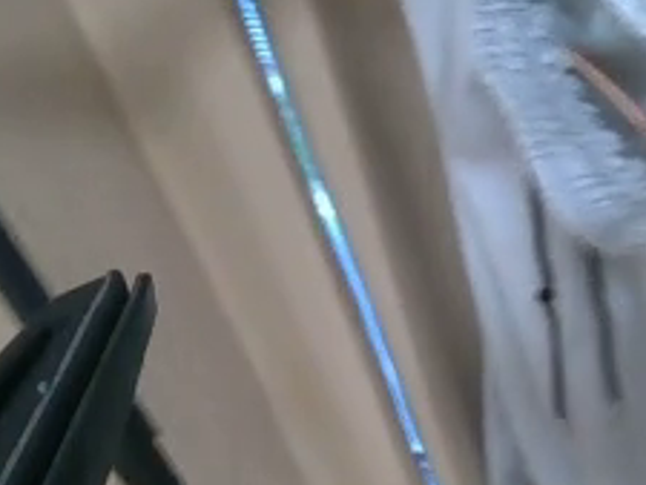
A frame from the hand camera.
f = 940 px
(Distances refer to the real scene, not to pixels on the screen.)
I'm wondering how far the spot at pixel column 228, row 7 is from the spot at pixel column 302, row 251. approx 0.180 meters
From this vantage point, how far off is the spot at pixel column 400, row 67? That's 0.563 meters.
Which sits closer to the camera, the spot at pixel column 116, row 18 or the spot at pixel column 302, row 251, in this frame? The spot at pixel column 116, row 18 is closest.
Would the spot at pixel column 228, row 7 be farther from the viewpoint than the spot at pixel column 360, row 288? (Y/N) N.
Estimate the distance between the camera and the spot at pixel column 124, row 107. Estimated at 0.568 meters.
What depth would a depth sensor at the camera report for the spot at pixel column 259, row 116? Depth: 0.570 meters.
